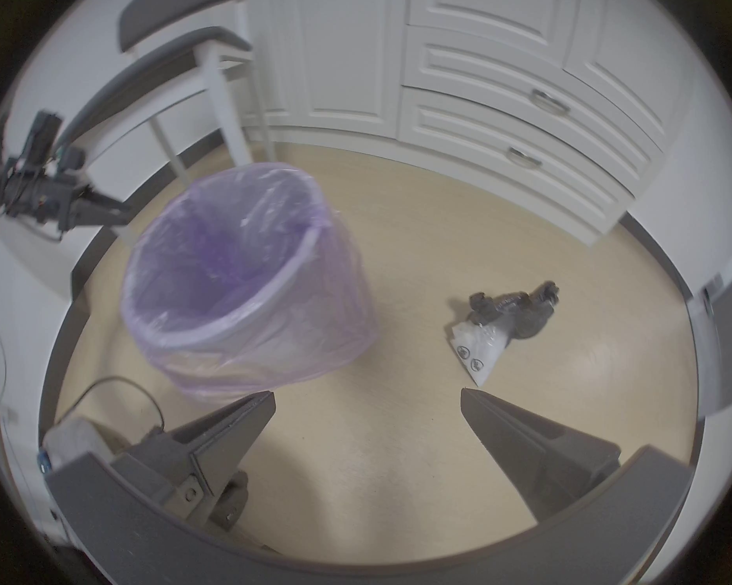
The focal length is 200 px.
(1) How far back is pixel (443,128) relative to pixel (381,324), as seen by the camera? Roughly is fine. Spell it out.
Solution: five inches
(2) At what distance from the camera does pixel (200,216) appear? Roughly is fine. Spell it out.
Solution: eight inches
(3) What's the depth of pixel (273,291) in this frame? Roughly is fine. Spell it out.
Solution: five inches
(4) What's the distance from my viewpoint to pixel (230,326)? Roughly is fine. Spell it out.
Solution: five inches
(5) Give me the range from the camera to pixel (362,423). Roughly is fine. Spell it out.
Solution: eleven inches
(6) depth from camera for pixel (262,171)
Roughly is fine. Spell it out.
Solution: eight inches
